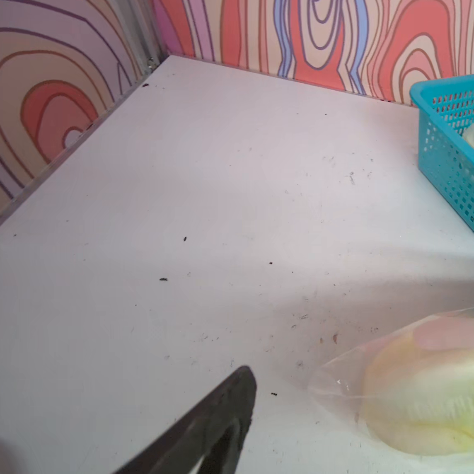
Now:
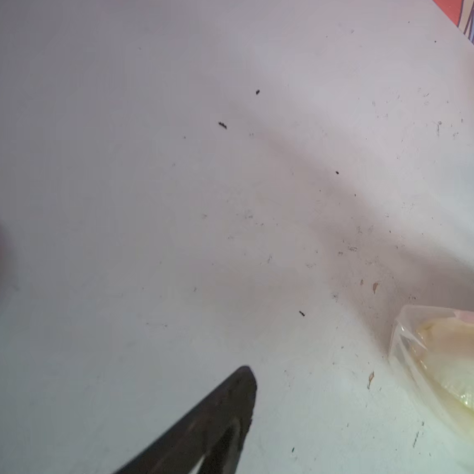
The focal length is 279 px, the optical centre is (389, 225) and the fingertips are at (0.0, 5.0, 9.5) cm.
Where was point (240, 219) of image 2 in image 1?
[197, 344]
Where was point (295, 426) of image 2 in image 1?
out of view
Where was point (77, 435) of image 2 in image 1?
out of view
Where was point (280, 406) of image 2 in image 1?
out of view
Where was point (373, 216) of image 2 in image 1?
[314, 280]
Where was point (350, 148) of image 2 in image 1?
[276, 238]
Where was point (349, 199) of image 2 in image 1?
[287, 278]
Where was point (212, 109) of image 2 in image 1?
[151, 271]
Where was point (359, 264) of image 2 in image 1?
[314, 327]
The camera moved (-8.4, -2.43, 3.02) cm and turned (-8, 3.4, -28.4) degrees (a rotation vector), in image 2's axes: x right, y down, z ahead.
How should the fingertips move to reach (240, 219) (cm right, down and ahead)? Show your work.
Match in image 1: (197, 344)
Lens distortion: small
Corrected for the turn = (197, 344) rotated by (8, -3.4, 28.4) degrees = (152, 196)
Shift in x = 152 - 240 = -88 px
Pixels from centre = 152 - 389 = -237 px
Depth = (focal length * move right - pixels from centre * move ahead) / shift = (279 * (-8.4) - (-237) * 3.02) / (-88) = (-2343.6 - (-715.74)) / (-88) = -1627.86 / (-88) = 18.5 cm
Right of the camera = (x - centre x) * depth / focal length = (240 - 389) * 18.5 / 279 = -9.9 cm
Down from the camera = (y - centre y) * depth / focal length = (219 - 225) * 18.5 / 279 = -0.4 cm
From the fingertips = (right, down, depth) - fingertips = (-9.9, -0.4, 18.5) - (0.0, 5.0, 9.5) = (-9.9, -5.4, 9.0) cm
Would the fingertips close on that exact spot? no
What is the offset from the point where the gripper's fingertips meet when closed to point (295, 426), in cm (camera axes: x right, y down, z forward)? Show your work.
Match in image 1: out of view, so can't triangulate
Depth by eye ≈ 17.3 cm
Right of the camera ≈ -5.9 cm
Down from the camera ≈ 11.8 cm
From the fingertips = (right, down, depth) - fingertips = (-5.9, 11.8, 17.3) - (0.0, 5.0, 9.5) = (-5.9, 6.8, 7.8) cm
Would the fingertips close on that exact spot? no
